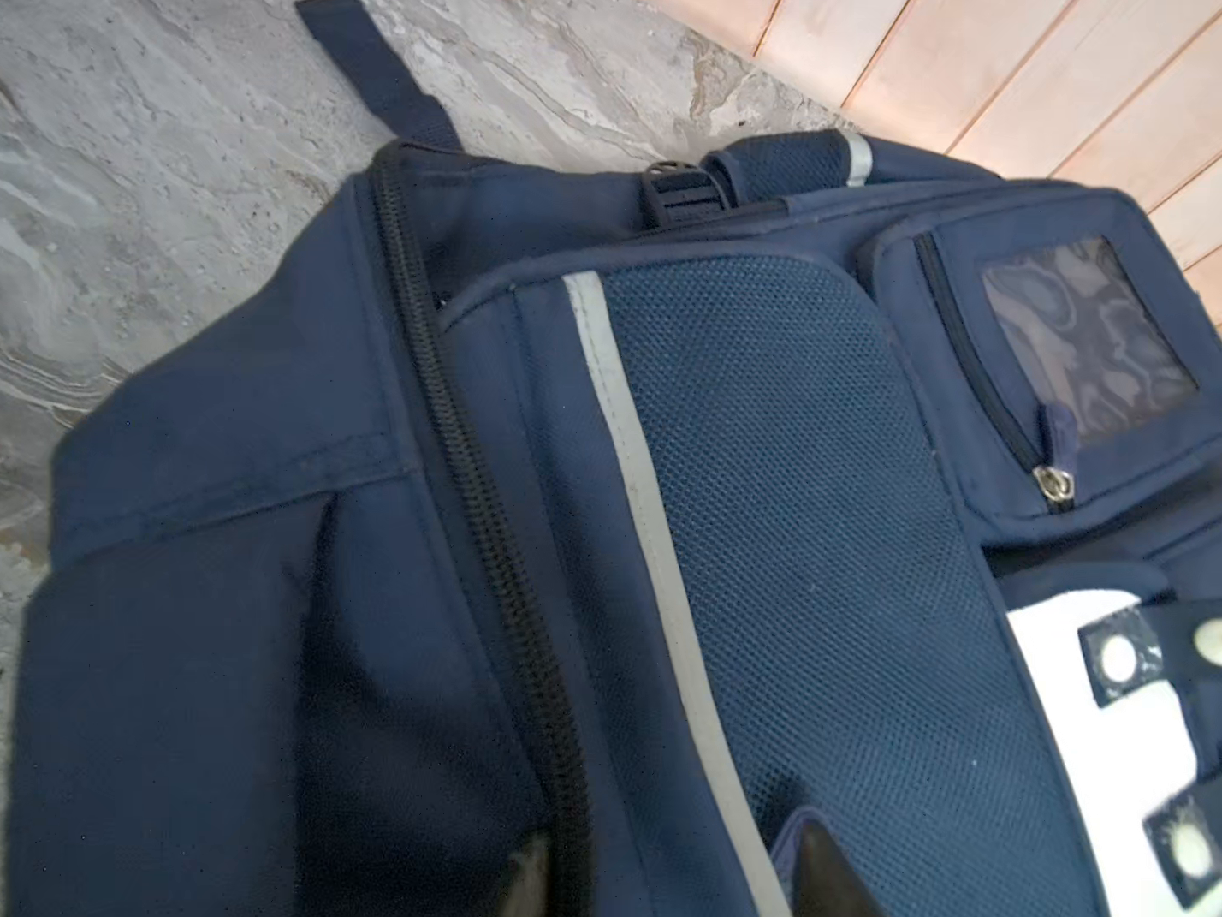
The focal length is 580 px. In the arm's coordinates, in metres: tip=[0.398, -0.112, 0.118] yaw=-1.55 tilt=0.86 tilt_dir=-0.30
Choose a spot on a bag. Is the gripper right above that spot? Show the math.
Bag: pixel (692, 539)
Spot straight below the gripper: (626, 833)
Gap right in the picture ≈ 0.013 m
Gap up in the picture ≈ 0.058 m
Picture right, in the arm's axes = (cos(yaw), sin(yaw)) = (cos(-1.55), sin(-1.55)) = (0.021, -1.000)
Picture up, in the arm's axes = (-sin(yaw), cos(yaw)) = (1.000, 0.021)
Move = gap right × picture right + gap up × picture up = 0.013 × (0.021, -1.000) + 0.058 × (1.000, 0.021) = (0.058, -0.012) m
Goal = tip + move = (0.398, -0.112) + (0.058, -0.012) = (0.456, -0.124) m
Length of the move = √(0.058² + (-0.012)²) = 0.059 m
Lined up (within 0.02 m)? 0.059 ≥ 0.02, so no
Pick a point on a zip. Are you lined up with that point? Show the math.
Zip: pixel (1052, 475)
Spot straight below the gripper: (626, 833)
Gap right in the picture ≈ 0.158 m
Gap up in the picture ≈ 0.100 m
Picture right, in the arm's axes = (cos(yaw), sin(yaw)) = (cos(-1.55), sin(-1.55)) = (0.021, -1.000)
Picture up, in the arm's axes = (-sin(yaw), cos(yaw)) = (1.000, 0.021)
Move = gap right × picture right + gap up × picture up = 0.158 × (0.021, -1.000) + 0.100 × (1.000, 0.021) = (0.103, -0.156) m
Goal = tip + move = (0.398, -0.112) + (0.103, -0.156) = (0.501, -0.268) m
Length of the move = √(0.103² + (-0.156)²) = 0.187 m
Lined up (within 0.02 m)? 0.187 ≥ 0.02, so no
